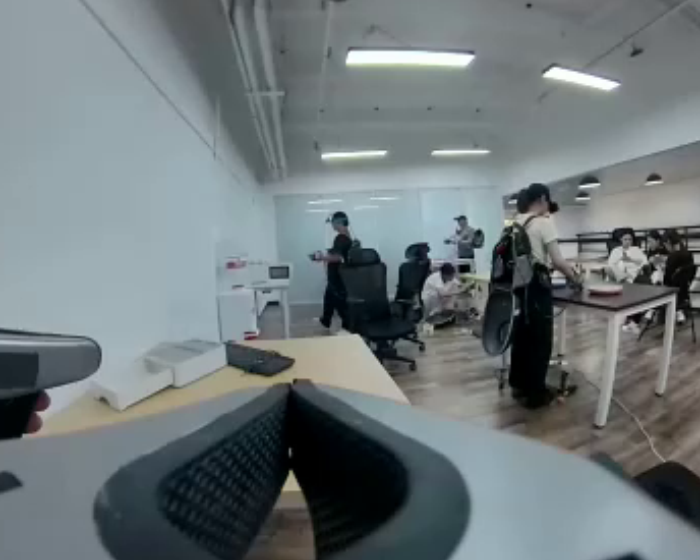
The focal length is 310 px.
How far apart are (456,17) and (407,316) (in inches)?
126.16

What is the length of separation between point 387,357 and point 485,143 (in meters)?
4.648

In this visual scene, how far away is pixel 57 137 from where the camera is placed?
60.4 centimetres

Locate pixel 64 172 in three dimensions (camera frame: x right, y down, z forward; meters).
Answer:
(-0.863, -0.306, 0.655)

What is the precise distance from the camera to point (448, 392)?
7.749 ft

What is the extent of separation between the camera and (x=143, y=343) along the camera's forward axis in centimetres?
117.4

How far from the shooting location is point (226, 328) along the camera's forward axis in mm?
2433

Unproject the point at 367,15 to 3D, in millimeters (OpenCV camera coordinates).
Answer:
(282, -2683, 2505)

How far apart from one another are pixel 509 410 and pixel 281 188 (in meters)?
4.556

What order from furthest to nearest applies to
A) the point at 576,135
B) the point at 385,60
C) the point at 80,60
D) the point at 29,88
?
the point at 576,135, the point at 385,60, the point at 80,60, the point at 29,88

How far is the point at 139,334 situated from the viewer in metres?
1.145

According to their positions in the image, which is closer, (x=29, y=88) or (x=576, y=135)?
(x=29, y=88)

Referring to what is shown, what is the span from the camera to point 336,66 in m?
3.437

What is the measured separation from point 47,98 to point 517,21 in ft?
13.723

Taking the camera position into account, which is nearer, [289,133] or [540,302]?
[540,302]

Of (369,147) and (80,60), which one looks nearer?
(80,60)

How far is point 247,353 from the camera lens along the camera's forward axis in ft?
3.874

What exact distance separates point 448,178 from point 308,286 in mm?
3161

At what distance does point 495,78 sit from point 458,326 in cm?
361.4

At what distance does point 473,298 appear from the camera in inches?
180.76

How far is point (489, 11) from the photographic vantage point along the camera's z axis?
245.4cm

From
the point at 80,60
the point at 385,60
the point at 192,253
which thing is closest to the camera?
the point at 80,60

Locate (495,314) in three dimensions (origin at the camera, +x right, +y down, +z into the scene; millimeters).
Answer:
(985, 247, 2065)
